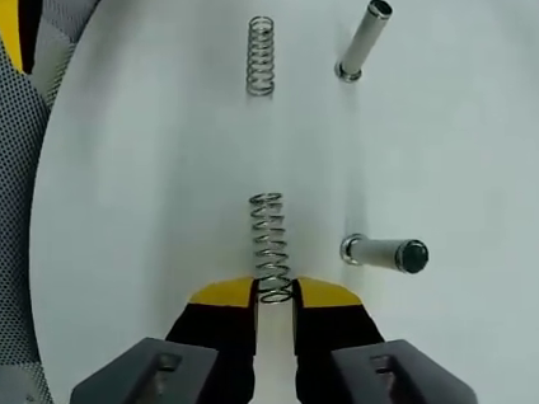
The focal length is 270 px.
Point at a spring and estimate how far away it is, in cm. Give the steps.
Pixel: (268, 236)
Edge pixels: (253, 249), (287, 246)
Size in pixels = sqrt((287 - 253)^2 + (249 - 246)^2) = 34 px
Real size: about 1.7 cm
Distance = focal length * real size / size in pixels = 270 * 1.7 / 34 = 13.5 cm
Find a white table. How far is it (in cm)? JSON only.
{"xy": [484, 117], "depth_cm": 15.2}
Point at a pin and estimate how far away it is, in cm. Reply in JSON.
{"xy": [385, 253], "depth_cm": 8.3}
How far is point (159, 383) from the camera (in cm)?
4.4
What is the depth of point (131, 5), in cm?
17.3
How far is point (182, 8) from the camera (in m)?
0.169
